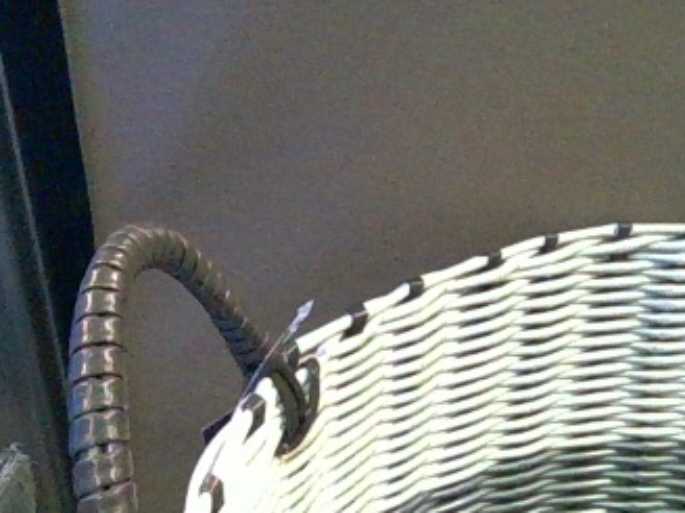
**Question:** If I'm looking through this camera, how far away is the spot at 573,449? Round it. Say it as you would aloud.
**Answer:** forty-one centimetres

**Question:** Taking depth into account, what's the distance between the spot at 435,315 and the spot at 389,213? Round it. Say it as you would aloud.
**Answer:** six centimetres

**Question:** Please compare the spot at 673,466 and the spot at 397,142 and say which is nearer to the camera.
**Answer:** the spot at 397,142

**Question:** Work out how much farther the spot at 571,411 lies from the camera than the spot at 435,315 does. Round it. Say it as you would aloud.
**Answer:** seven centimetres

